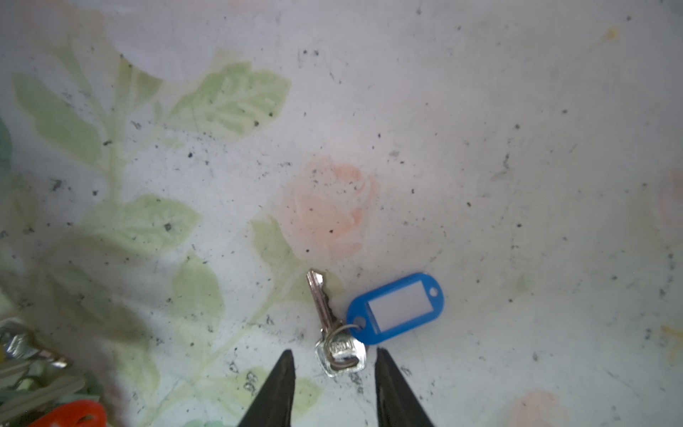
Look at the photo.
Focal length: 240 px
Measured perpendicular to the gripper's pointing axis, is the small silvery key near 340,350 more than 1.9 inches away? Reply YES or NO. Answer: NO
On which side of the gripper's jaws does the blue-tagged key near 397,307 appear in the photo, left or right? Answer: right
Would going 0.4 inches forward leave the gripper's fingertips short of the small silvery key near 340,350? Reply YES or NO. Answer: YES
